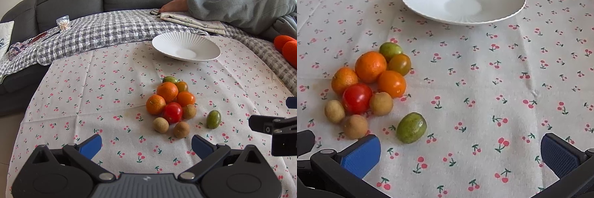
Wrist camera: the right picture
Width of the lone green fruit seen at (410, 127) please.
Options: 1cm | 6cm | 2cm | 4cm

4cm

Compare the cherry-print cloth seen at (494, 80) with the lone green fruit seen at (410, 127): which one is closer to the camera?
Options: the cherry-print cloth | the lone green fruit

the lone green fruit

